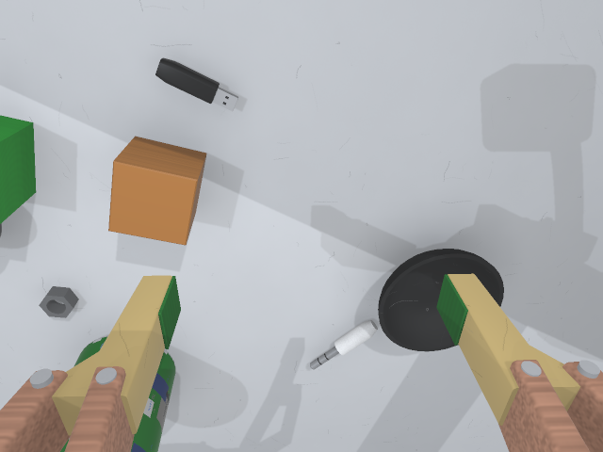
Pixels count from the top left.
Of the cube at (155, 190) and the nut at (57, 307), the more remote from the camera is the nut.
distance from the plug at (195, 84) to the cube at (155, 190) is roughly 6 centimeters
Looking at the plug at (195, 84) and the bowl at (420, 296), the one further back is the bowl.
